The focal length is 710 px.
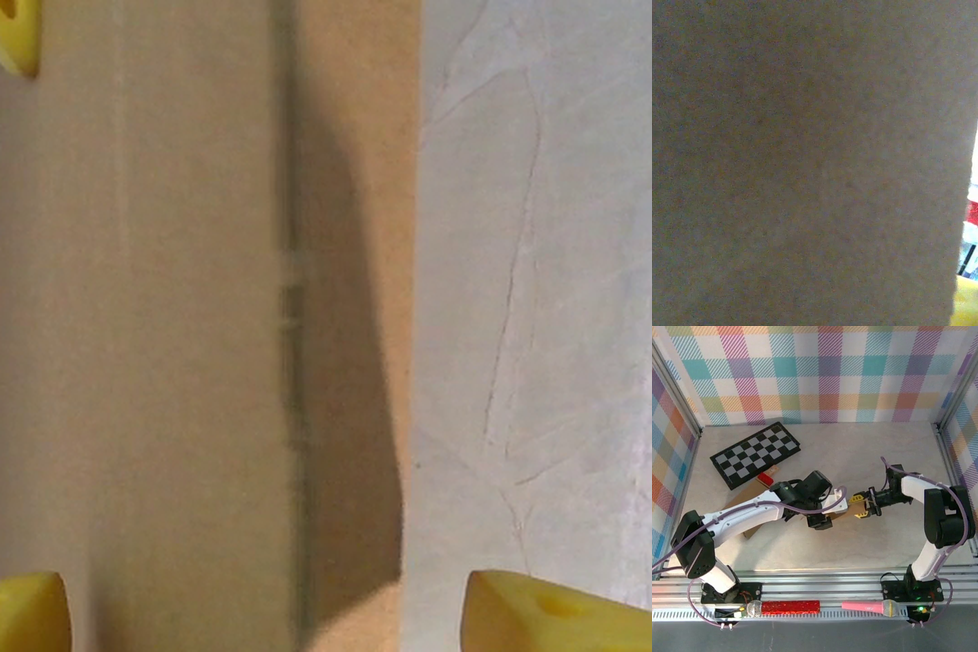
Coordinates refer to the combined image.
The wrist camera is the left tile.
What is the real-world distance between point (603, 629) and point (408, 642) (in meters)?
0.16

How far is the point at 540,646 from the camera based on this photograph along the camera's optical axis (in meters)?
0.07

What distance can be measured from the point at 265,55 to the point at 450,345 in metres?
0.16

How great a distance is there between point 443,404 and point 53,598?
156mm

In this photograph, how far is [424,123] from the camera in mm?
230

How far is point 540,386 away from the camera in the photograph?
0.22 meters

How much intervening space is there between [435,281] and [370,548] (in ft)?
0.51

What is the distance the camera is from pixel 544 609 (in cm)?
7.9

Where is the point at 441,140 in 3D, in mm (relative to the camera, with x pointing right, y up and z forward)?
(36, 58, 229)

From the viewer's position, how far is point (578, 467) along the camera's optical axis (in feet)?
0.72

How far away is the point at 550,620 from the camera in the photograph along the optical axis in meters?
0.08

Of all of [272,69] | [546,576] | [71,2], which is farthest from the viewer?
[546,576]

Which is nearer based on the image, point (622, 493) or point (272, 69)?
point (272, 69)

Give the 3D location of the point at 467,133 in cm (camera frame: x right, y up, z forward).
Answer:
(4.4, 6.0, 22.9)

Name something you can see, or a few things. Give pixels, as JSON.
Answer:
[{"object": "box", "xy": [180, 269]}]

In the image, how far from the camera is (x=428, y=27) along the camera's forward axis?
233mm

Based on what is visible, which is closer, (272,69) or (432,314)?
(272,69)

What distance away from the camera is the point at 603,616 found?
0.256ft
